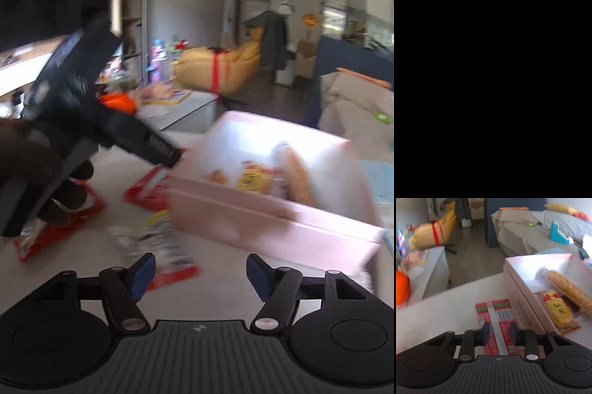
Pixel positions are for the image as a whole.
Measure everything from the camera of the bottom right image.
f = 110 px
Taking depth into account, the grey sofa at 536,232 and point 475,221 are 278.8 cm apart.
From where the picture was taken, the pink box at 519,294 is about 16.6 cm away.
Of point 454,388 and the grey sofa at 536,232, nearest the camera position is point 454,388.
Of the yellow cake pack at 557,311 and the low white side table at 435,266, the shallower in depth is the yellow cake pack.
